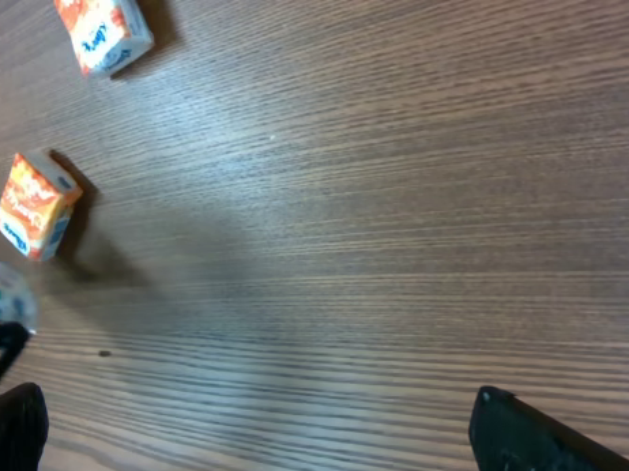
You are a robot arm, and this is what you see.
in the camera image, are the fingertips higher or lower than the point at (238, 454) higher
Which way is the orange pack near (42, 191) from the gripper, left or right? left
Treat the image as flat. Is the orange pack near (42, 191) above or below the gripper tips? above
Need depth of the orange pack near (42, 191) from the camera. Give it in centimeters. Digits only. 31.7
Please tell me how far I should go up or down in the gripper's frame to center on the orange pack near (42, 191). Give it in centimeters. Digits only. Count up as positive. -2.5
